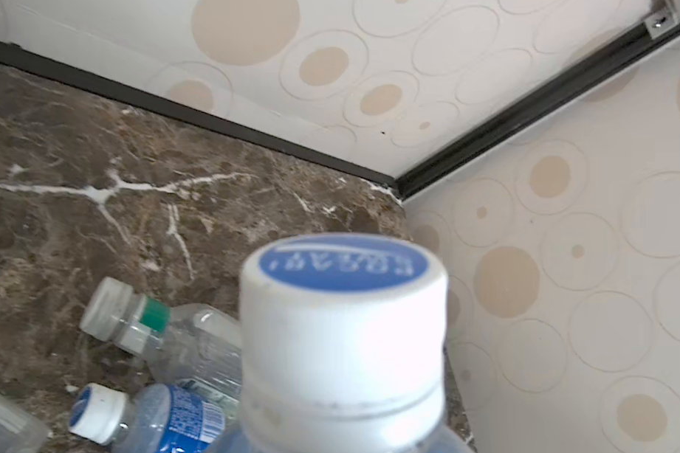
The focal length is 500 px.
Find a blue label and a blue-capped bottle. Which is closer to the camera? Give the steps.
Blue label: at (340, 263), depth: about 7.0 cm
Blue-capped bottle: at (158, 429), depth: about 31.2 cm
Depths: 7.0 < 31.2
Closer: blue label
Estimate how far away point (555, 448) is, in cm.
72.1
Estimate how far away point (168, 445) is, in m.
0.313
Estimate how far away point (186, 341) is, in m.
0.364
